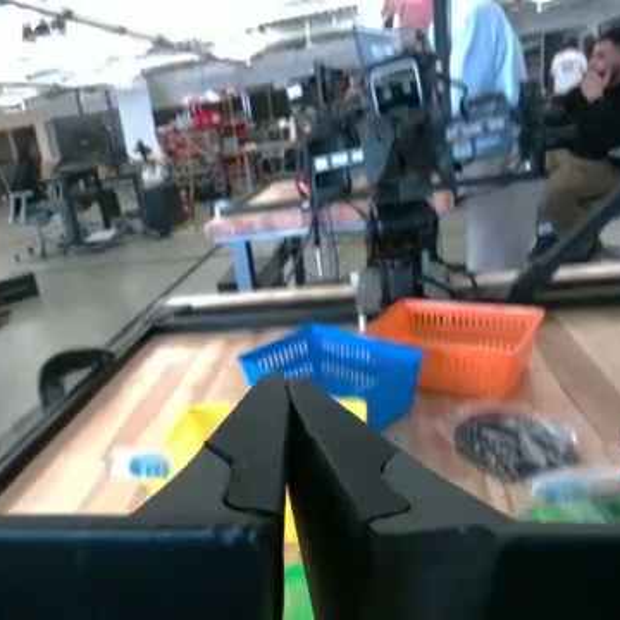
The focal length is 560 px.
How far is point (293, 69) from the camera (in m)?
4.765
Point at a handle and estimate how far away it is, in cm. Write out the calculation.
Location: (74, 360)
Edge pixels: (38, 390), (98, 348)
Apparent size = √((98 − 38)² + (390 − 348)²) = 73 px
Real size ≈ 9.1 cm
Distance = focal length × real size ÷ apparent size = 560 × 9.1 ÷ 73 = 69.8 cm
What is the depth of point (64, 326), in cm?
406.9
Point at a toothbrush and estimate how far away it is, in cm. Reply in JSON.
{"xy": [570, 484], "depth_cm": 38.4}
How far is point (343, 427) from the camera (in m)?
0.081
